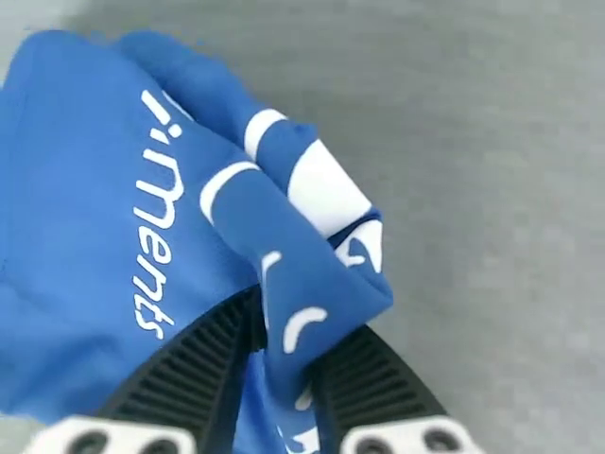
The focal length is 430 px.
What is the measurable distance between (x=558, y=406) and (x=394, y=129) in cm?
14.0

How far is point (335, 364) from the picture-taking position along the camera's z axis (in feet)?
0.326

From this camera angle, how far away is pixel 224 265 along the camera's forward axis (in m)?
0.142

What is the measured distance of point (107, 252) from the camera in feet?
0.519

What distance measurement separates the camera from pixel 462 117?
0.169m

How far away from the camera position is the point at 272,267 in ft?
0.366

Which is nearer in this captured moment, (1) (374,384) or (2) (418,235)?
(1) (374,384)

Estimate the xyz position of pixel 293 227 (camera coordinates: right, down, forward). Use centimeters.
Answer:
(-0.5, 0.0, 11.7)

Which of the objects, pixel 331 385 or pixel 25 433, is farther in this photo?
pixel 25 433

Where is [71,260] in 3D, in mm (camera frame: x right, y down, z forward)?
(-91, 13, 162)

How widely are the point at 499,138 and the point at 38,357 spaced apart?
200 mm

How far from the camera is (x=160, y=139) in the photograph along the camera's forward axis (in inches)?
5.47

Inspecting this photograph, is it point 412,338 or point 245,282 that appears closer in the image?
point 245,282

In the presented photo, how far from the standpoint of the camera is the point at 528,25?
16.3cm

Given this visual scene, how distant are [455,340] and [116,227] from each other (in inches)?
5.66

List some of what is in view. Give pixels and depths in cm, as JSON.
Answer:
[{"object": "blue shirt", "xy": [104, 208], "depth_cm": 15.4}]

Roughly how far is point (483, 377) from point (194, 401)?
14.4 cm

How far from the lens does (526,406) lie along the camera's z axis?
0.187m
